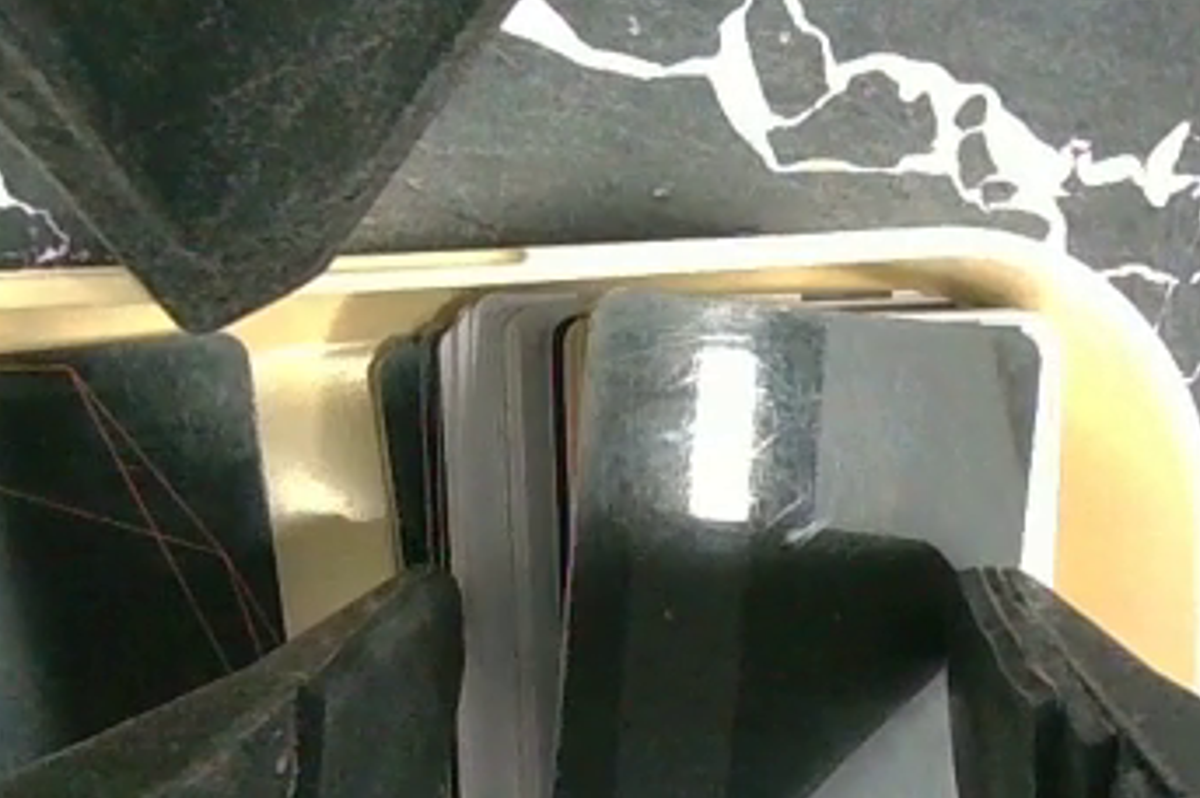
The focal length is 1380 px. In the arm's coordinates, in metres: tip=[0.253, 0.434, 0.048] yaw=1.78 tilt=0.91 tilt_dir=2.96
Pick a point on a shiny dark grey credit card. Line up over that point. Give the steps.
Shiny dark grey credit card: at (774, 736)
Spot straight below the gripper: (700, 588)
Offset right in the image ≈ 0.004 m
Offset up in the image ≈ -0.014 m
Image right, in the arm's axes = (cos(yaw), sin(yaw)) = (cos(1.78), sin(1.78)) = (-0.208, 0.978)
Image up, in the arm's axes = (-sin(yaw), cos(yaw)) = (-0.978, -0.208)
Move = offset right × image right + offset up × image up = 0.004 × (-0.208, 0.978) + (-0.014) × (-0.978, -0.208) = (0.013, 0.007) m
New position = tip + move = (0.253, 0.434) + (0.013, 0.007) = (0.266, 0.441) m
Length of the move = √(0.013² + 0.007²) = 0.015 m
Lined up already (within 0.02 m)? 0.015 < 0.02, so yes
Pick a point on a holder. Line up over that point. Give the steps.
Holder: at (1124, 456)
Spot straight below the gripper: (700, 588)
Offset right in the image ≈ 0.053 m
Offset up in the image ≈ 0.013 m
Image right, in the arm's axes = (cos(yaw), sin(yaw)) = (cos(1.78), sin(1.78)) = (-0.208, 0.978)
Image up, in the arm's axes = (-sin(yaw), cos(yaw)) = (-0.978, -0.208)
Move = offset right × image right + offset up × image up = 0.053 × (-0.208, 0.978) + 0.013 × (-0.978, -0.208) = (-0.024, 0.049) m
New position = tip + move = (0.253, 0.434) + (-0.024, 0.049) = (0.229, 0.483) m
Length of the move = √((-0.024)² + 0.049²) = 0.055 m
Lined up already (within 0.02 m)? 0.055 ≥ 0.02, so no
